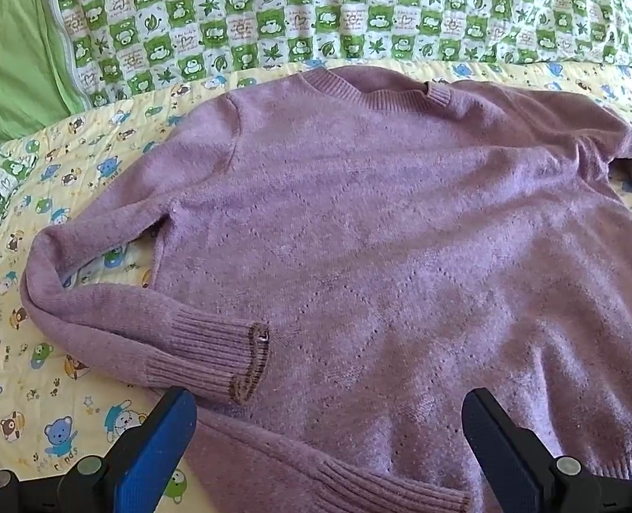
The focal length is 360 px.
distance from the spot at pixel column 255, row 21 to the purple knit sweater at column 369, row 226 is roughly 14.0 in
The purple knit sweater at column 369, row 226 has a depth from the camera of 11.9 in.
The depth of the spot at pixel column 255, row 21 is 16.7 in.
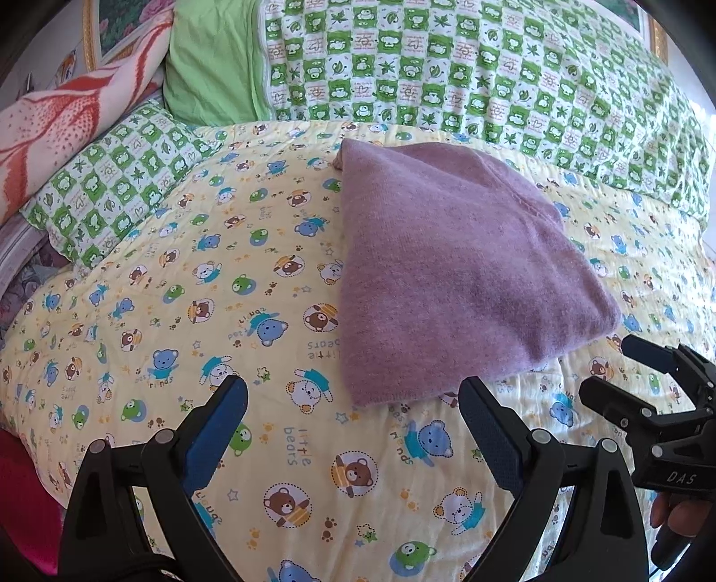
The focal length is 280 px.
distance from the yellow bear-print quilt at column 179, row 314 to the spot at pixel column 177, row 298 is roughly 0.9 in
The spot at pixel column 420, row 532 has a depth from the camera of 4.9 in.
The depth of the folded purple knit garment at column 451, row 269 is 7.1 in.
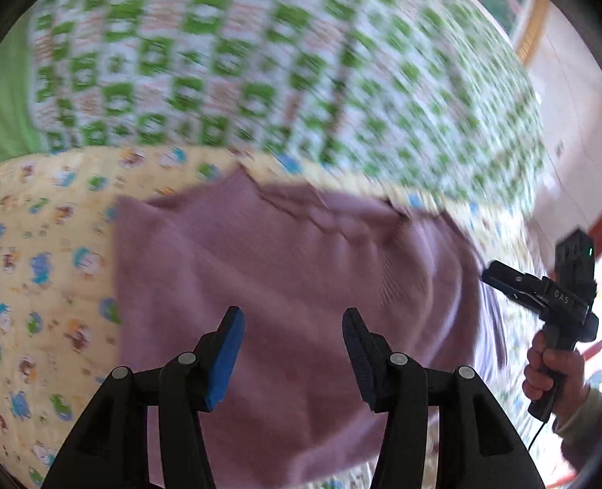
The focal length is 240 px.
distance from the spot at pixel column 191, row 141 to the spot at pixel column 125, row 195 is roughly 4.2 in
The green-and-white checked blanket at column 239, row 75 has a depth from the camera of 8.1 in.
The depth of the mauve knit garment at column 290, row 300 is 8.3 in.
